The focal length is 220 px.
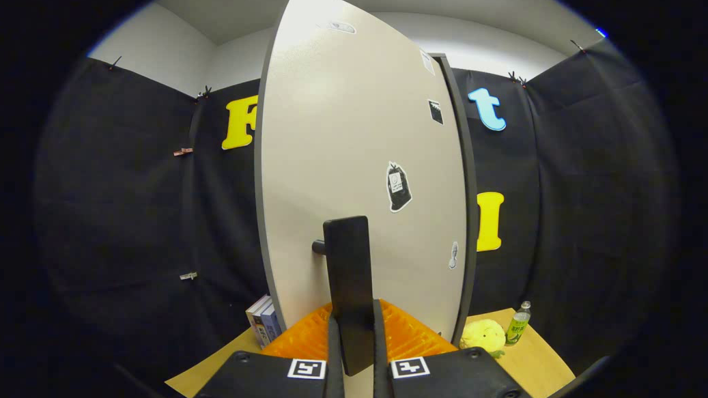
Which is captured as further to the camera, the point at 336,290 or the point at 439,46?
the point at 439,46

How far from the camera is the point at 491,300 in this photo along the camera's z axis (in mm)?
817

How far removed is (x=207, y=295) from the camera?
0.796m

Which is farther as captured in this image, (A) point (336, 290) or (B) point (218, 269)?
(B) point (218, 269)

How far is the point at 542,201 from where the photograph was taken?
77.3 centimetres

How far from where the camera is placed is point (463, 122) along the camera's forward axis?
1.208 feet

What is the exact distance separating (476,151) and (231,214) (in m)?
1.062

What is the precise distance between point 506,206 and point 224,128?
1.309 meters

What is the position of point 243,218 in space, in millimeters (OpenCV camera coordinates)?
(-441, 87, 814)

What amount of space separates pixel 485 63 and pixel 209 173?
4.864 feet

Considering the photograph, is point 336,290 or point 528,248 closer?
point 336,290

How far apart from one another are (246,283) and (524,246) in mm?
1247

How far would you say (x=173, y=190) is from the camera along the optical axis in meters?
0.760

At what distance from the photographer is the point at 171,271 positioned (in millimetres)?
679

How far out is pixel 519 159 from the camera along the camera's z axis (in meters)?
0.800

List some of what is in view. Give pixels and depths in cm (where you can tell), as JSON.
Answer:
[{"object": "shoe cabinet door", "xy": [354, 158]}, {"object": "tabletop", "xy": [531, 362]}, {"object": "green bottle", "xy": [518, 324], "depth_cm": 45.7}, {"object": "yellow plush toy", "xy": [483, 336], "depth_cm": 50.0}]

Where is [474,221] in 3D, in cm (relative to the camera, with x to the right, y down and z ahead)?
(22.1, 4.6, 37.0)

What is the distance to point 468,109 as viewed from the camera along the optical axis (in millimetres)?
830
